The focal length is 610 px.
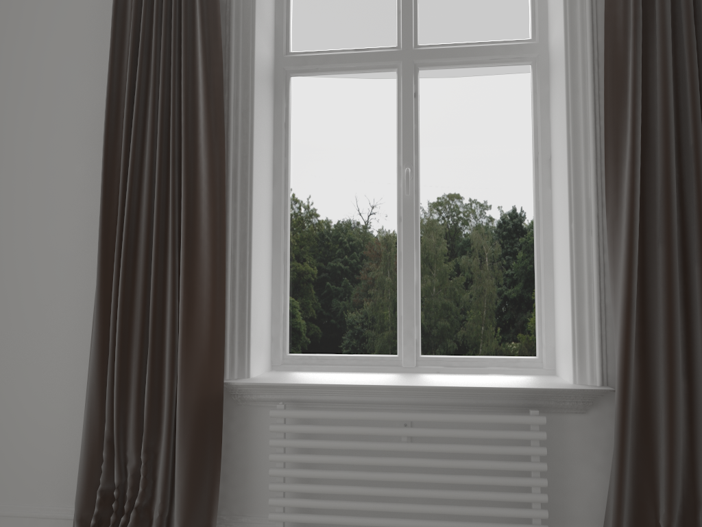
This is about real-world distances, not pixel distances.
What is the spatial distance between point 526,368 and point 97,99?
6.33 ft

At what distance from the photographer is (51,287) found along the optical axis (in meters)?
2.27

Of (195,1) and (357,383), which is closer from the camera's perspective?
(357,383)

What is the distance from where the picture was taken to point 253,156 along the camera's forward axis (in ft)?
7.36

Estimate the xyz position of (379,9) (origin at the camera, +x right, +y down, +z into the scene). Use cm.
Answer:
(12, -106, 255)

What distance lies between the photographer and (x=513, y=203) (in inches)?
95.1

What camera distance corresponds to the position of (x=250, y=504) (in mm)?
2108

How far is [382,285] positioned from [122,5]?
1.42m

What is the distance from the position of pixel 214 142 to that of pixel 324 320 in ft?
2.74

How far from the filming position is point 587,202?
2.04 meters

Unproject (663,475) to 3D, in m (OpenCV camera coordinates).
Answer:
(0.92, 0.62, 1.79)

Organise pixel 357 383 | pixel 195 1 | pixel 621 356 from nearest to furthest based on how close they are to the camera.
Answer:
pixel 621 356 → pixel 357 383 → pixel 195 1

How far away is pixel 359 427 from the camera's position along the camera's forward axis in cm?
197

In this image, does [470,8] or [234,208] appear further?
[470,8]

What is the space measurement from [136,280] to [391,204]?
1.03m

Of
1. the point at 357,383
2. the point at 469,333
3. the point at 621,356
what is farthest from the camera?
the point at 469,333

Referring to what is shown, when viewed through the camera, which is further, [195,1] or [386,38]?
[386,38]

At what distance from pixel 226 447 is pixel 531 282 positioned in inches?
51.3

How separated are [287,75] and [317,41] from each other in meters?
0.20

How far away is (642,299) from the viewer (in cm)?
191

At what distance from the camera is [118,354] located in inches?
80.9

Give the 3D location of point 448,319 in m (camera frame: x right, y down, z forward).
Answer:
(0.39, 0.22, 2.42)

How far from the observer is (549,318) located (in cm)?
233
